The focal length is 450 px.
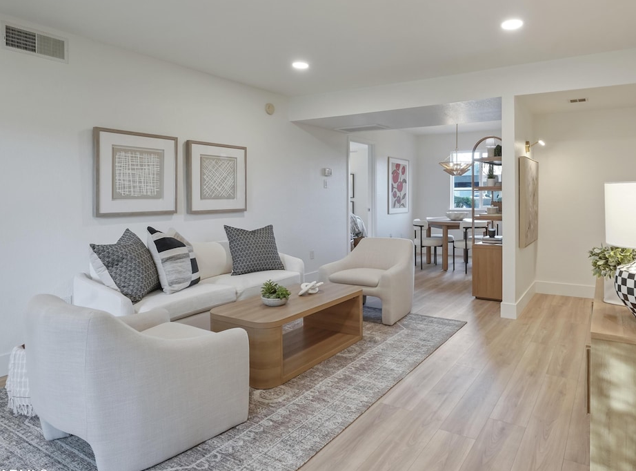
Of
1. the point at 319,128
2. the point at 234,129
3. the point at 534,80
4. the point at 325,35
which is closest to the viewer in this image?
the point at 325,35

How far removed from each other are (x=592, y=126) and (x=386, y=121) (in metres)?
2.39

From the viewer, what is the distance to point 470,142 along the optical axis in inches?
361

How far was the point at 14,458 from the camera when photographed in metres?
2.09

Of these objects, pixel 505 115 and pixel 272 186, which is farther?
pixel 272 186

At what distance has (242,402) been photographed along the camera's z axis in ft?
7.79

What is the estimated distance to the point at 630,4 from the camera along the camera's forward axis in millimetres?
2961

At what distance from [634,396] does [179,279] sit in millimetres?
2984

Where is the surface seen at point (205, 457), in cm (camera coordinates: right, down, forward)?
(-52, 103, 209)

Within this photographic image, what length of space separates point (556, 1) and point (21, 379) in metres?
3.89

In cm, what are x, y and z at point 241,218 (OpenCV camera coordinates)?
(-87, -19, 509)

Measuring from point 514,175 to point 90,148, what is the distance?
12.6ft

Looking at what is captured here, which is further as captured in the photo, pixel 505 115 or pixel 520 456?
pixel 505 115

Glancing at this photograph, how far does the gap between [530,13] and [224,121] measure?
3042 millimetres

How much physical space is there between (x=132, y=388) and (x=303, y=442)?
871 mm

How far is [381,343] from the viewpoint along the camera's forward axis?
3714mm

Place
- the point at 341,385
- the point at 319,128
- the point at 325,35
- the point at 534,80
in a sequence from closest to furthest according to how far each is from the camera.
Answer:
the point at 341,385 → the point at 325,35 → the point at 534,80 → the point at 319,128

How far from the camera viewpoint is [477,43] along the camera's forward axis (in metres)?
3.70

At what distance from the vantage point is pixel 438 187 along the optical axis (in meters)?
9.59

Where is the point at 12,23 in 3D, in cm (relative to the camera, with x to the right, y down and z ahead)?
(-216, -149, 318)

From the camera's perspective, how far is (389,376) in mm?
3039

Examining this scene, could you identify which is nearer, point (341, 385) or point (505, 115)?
point (341, 385)

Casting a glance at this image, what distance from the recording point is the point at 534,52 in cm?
393
